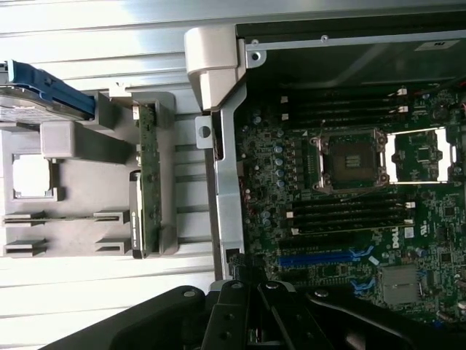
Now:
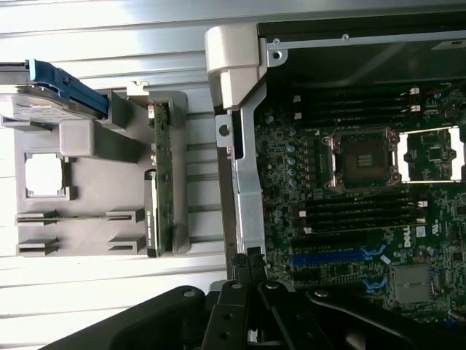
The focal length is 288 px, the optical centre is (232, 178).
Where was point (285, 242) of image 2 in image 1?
[272, 243]
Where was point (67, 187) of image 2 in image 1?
[55, 188]
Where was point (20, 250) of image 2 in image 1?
[7, 251]
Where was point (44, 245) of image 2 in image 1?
[31, 246]
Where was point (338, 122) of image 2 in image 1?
[324, 123]
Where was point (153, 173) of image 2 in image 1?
[138, 174]
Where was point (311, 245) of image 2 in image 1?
[299, 246]
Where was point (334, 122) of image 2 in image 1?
[321, 122]
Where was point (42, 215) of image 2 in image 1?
[29, 216]
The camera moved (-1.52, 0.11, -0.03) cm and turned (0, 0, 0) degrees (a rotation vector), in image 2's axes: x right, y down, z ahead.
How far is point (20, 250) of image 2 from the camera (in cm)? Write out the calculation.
Same point in image 1: (7, 251)
Lens distortion: small
With the camera's turn undone = (7, 251) rotated by (0, 0, 0) degrees = (7, 251)
Disparity in x = 7 - 20 = -13 px
Pixels from centre = 7 - 232 = -225 px
Depth = (focal length · move right - pixels from centre · move ahead) / disparity = (288 · (-1.52) - (-225) · (-0.03)) / (-13) = (-437.76 - 6.75) / (-13) = -444.51 / (-13) = 34.2 cm
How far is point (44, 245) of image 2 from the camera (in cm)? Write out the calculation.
Same point in image 1: (31, 246)
Lens distortion: small
With the camera's turn undone = (31, 246) rotated by (0, 0, 0) degrees = (31, 246)
Disparity in x = 31 - 44 = -13 px
Pixels from centre = 31 - 232 = -201 px
Depth = (focal length · move right - pixels from centre · move ahead) / disparity = (288 · (-1.52) - (-201) · (-0.03)) / (-13) = (-437.76 - 6.03) / (-13) = -443.79 / (-13) = 34.1 cm
